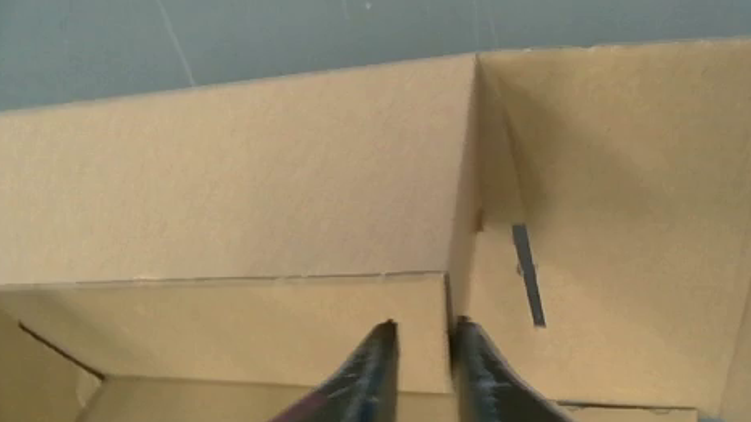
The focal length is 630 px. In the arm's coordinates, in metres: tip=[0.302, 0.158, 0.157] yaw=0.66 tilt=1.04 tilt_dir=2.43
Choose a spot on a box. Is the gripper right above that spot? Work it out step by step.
Box: at (698, 227)
Going straight down, the gripper lands at: (515, 335)
Error right in the image ≈ 0.065 m
Error up in the image ≈ 0.032 m
Image right, in the arm's axes = (cos(yaw), sin(yaw)) = (cos(0.66), sin(0.66)) = (0.790, 0.613)
Image up, in the arm's axes = (-sin(yaw), cos(yaw)) = (-0.613, 0.790)
Move = error right × image right + error up × image up = 0.065 × (0.790, 0.613) + 0.032 × (-0.613, 0.790) = (0.032, 0.065) m
New position = tip + move = (0.302, 0.158) + (0.032, 0.065) = (0.334, 0.223) m
Distance to move = √(0.032² + 0.065²) = 0.072 m
Lined up (within 0.02 m)? 0.072 ≥ 0.02, so no
